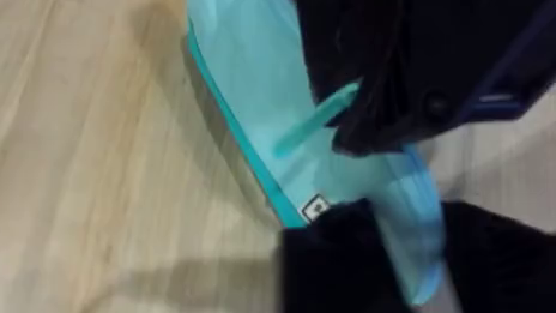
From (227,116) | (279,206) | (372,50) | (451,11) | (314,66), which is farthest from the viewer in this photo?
(227,116)

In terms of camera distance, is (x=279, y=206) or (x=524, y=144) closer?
(x=279, y=206)

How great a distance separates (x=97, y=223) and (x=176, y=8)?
0.159m

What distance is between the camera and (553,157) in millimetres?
279

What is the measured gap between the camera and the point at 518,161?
0.279 metres

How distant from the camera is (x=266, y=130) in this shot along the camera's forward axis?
238 millimetres

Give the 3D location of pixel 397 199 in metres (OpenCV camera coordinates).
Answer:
(0.049, 0.018, 0.174)

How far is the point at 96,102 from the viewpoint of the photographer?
0.299 m

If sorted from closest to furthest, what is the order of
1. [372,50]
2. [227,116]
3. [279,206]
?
[372,50] → [279,206] → [227,116]

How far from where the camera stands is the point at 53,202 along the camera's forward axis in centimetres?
27.7

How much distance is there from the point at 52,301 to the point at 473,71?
260 millimetres

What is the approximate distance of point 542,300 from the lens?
122 mm

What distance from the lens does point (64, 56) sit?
31.1cm

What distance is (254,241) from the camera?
0.871 ft

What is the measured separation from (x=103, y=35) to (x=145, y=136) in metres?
0.083

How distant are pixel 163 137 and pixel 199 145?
0.079ft

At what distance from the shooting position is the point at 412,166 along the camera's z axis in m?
0.174

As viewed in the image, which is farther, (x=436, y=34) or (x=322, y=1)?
(x=322, y=1)

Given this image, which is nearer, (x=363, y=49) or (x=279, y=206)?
(x=363, y=49)

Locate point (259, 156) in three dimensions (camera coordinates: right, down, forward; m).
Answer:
(-0.010, 0.000, 0.251)

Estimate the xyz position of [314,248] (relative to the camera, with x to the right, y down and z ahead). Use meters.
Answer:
(0.013, 0.033, 0.152)

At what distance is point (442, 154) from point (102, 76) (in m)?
0.234
